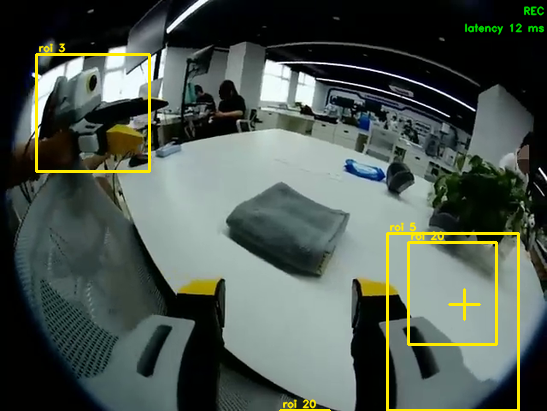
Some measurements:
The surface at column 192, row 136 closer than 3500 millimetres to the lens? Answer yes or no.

yes

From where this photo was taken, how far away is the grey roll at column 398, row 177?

544 millimetres

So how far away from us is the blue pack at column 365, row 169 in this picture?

694 millimetres

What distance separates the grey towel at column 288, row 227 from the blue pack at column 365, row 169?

549 millimetres

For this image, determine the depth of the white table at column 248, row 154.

716 millimetres

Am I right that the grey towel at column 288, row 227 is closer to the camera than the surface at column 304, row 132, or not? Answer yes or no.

yes

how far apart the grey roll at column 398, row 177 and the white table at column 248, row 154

587 millimetres

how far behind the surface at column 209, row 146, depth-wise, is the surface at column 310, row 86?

5159 millimetres

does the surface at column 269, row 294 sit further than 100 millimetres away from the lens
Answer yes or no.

yes

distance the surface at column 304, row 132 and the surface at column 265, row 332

3688 millimetres

